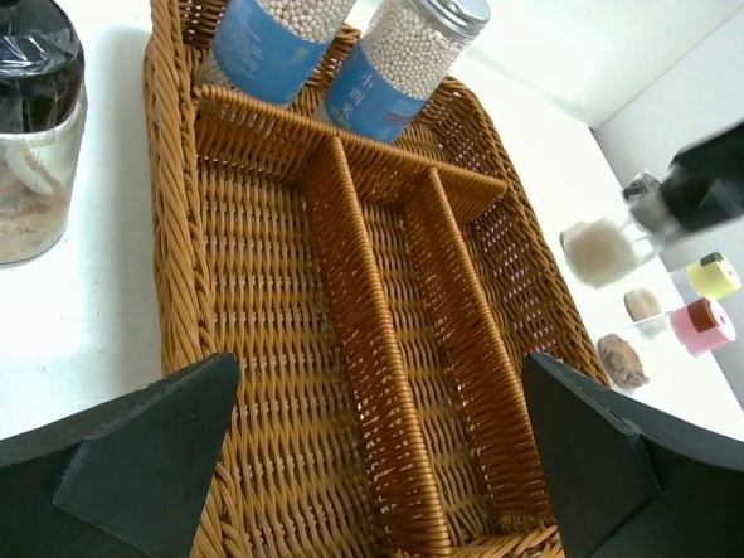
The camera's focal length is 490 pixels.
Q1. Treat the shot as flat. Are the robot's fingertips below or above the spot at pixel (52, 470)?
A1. above

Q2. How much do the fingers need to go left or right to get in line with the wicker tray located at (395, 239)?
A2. right: 0.6cm

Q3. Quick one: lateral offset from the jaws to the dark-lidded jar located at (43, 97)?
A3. left: 11.2cm

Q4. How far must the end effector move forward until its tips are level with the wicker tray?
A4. 20.0cm

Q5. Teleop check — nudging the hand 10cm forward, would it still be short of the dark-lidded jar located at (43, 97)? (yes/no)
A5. no

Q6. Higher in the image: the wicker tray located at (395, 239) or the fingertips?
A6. the wicker tray located at (395, 239)

